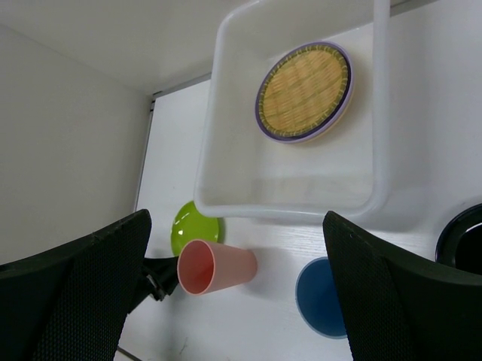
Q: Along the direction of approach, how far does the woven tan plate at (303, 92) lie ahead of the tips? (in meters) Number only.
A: 0.384
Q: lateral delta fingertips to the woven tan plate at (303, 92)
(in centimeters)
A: right 10.5
